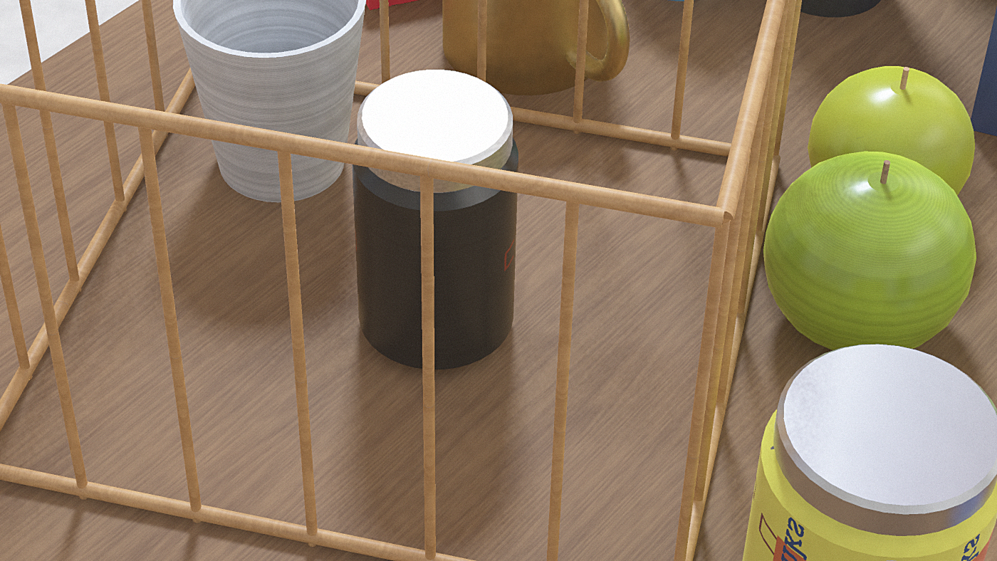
Query: Give an estimate of the distance between the cup @ (274, 81) and the jar @ (461, 220).
1: 25 centimetres 2: 12 centimetres 3: 6 centimetres 4: 3 centimetres
Result: 2
Query: What's the distance from my viewpoint to the jar @ (461, 220)?
1: 39 centimetres 2: 290 centimetres 3: 76 centimetres 4: 148 centimetres
Result: 3
Query: How far does the surface at (322, 75) lie from the point of view of this shot?
1: 84 centimetres 2: 145 centimetres
Result: 1
Query: Can you tell me which is farther away, the surface at (867, 401) or the surface at (865, 324)?
1: the surface at (865, 324) 2: the surface at (867, 401)
Result: 1
Query: Estimate how far from the lens the surface at (327, 118) is.
1: 86 centimetres 2: 43 centimetres
Result: 1
Query: How far back from the surface at (173, 370) is the surface at (553, 116) along the optical axis?
1: 9 centimetres 2: 6 centimetres 3: 22 centimetres 4: 14 centimetres
Result: 3
Query: I'm wondering how far the surface at (322, 75) is from the surface at (865, 324).
1: 68 centimetres 2: 15 centimetres 3: 41 centimetres 4: 25 centimetres
Result: 4
